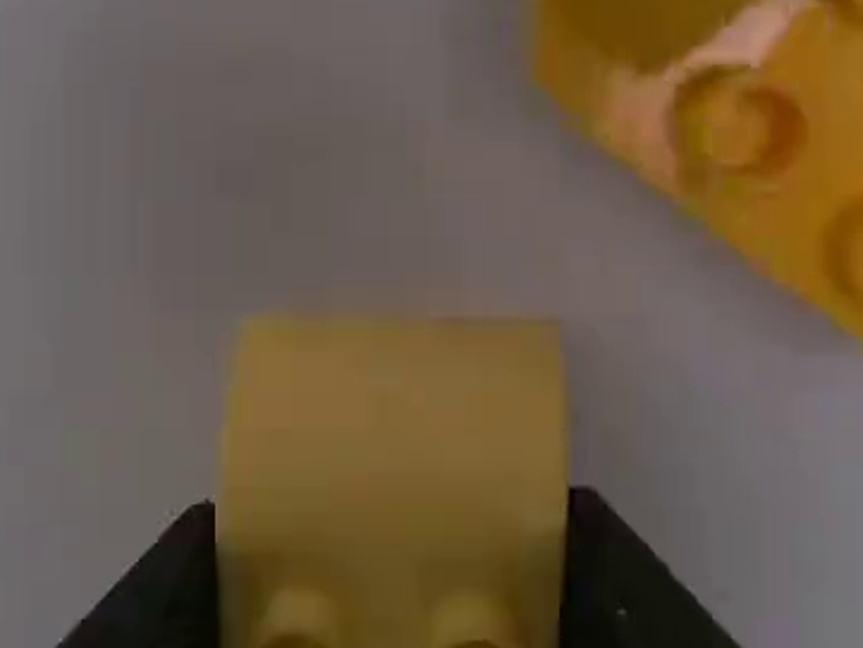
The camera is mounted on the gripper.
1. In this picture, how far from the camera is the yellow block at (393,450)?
I'd estimate 0.080 m.
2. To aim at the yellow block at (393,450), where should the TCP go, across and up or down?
The move is 0.000 m left and 0.019 m up.
